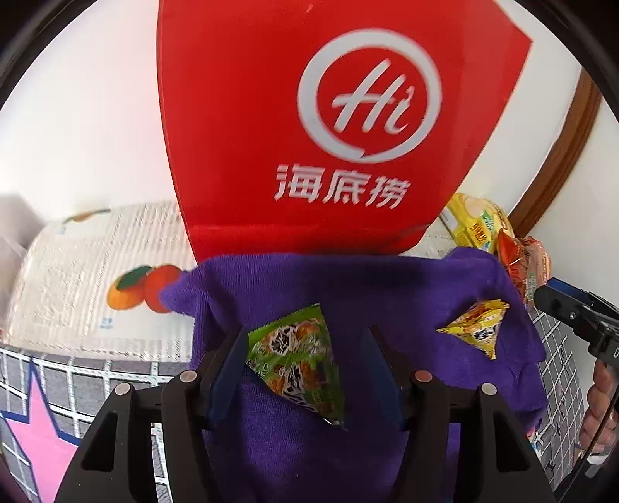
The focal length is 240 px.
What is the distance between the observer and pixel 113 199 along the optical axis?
21.2cm

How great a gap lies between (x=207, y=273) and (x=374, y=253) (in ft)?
0.493

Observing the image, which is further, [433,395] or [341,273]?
[341,273]

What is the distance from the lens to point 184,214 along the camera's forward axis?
5.81 inches

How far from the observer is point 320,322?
0.160 metres

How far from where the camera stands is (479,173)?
1.023 feet

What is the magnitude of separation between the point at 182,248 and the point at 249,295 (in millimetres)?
95

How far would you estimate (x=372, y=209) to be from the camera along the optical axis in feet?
0.563

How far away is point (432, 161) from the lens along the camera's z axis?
0.137 m

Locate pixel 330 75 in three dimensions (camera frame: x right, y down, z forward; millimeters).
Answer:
(12, -92, 85)

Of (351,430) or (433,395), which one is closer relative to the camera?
(433,395)

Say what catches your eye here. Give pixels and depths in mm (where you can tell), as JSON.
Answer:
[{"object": "purple towel", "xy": [387, 294], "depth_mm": 201}, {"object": "white fruit-print box", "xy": [97, 271]}, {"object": "green triangular snack packet", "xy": [298, 360], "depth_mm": 137}]

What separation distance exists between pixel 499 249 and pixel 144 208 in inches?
18.09

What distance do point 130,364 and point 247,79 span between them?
0.196m

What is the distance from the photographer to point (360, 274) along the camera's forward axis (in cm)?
18.9

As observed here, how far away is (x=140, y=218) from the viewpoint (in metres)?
0.217

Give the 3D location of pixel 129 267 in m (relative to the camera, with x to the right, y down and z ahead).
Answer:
(-0.169, -0.001, 0.182)
